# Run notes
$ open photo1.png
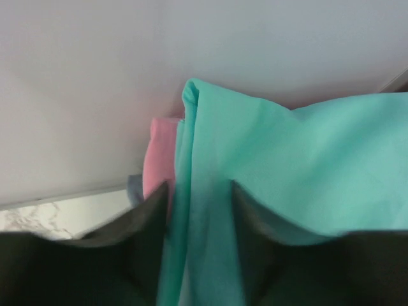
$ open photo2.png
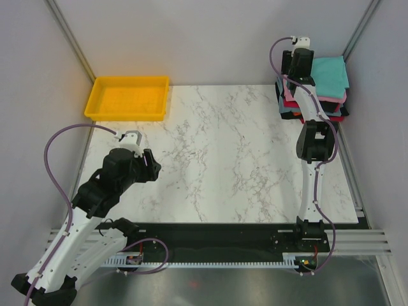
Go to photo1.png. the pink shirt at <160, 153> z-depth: 0.163 meters
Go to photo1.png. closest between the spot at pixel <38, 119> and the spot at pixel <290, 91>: the spot at pixel <38, 119>
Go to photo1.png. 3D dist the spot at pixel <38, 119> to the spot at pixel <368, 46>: 0.245 meters
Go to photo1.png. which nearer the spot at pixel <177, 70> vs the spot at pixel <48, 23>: the spot at pixel <48, 23>
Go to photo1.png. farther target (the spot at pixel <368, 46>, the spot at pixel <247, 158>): the spot at pixel <368, 46>
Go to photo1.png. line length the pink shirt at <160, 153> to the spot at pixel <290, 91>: 0.128 meters
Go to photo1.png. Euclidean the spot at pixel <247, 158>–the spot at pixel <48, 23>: 0.125 meters
